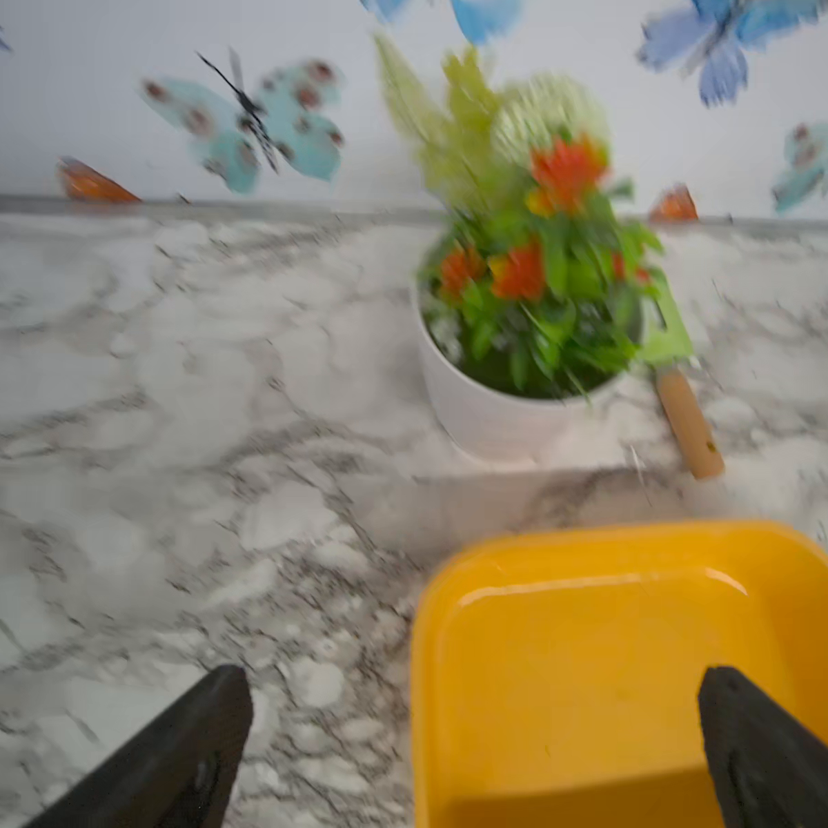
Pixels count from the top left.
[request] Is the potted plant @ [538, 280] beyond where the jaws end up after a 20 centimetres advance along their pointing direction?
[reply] no
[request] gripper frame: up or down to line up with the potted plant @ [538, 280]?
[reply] up
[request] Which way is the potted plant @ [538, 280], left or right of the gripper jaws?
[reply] right
